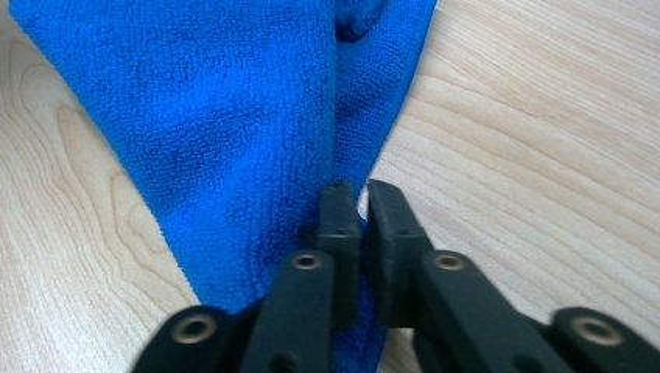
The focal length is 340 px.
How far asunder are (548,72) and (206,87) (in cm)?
13.4

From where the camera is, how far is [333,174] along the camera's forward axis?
0.105 metres

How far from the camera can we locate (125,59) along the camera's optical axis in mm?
100

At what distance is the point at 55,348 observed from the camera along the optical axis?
4.29 inches

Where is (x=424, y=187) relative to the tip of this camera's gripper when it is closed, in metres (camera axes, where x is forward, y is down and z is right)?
(0.009, -0.006, 0.025)

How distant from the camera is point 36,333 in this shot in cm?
11.2

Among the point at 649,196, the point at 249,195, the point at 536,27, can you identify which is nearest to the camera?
the point at 249,195

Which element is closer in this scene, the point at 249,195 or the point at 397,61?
the point at 249,195

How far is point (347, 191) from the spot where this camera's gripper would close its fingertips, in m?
0.022

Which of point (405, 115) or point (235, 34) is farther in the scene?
point (405, 115)

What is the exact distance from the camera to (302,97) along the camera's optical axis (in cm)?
9.6

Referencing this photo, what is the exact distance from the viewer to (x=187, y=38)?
10.2 centimetres

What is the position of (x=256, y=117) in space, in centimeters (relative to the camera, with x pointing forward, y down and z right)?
(9.6, -1.9, -2.1)

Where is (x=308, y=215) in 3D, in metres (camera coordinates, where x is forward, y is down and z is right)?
(0.092, 0.008, -0.006)

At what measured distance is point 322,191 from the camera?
0.302ft

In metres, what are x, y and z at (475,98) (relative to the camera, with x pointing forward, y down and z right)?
(0.137, -0.036, 0.059)

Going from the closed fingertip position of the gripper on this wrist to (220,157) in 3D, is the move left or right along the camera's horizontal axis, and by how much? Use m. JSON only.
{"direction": "left", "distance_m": 0.040}

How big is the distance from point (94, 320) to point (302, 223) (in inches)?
3.22

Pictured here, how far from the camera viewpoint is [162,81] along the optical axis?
0.100 meters

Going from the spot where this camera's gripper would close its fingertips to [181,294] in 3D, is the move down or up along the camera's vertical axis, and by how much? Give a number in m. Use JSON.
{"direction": "down", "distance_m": 0.027}

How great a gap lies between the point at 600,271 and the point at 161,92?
14.3 cm

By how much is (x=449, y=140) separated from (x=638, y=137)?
0.218ft

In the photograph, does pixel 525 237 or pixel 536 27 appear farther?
pixel 536 27

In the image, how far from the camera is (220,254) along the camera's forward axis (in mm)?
90

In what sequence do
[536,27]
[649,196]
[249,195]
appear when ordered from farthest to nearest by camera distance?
[536,27] > [649,196] > [249,195]

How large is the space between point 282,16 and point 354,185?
56 mm

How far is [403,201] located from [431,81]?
0.251 ft
